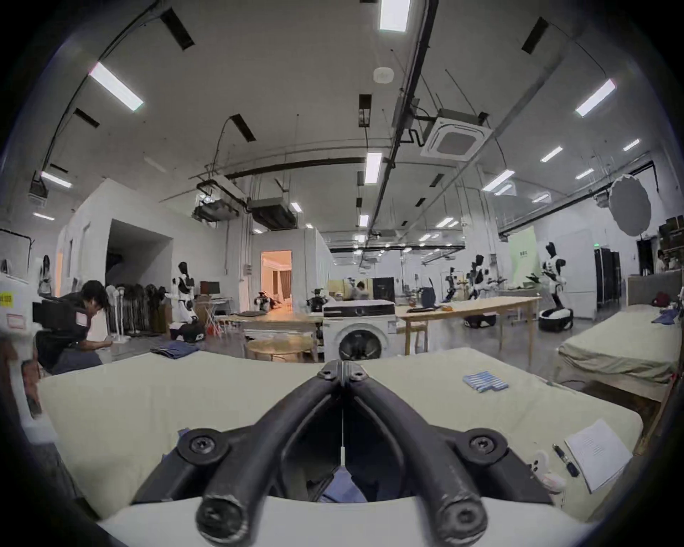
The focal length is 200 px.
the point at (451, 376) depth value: 0.7 meters
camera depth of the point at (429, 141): 2.7 meters
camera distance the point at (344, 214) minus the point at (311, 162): 5.5 meters
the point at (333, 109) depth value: 3.9 meters
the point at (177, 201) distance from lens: 5.9 meters
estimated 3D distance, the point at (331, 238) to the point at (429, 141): 7.1 meters
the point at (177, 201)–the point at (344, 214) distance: 7.5 meters
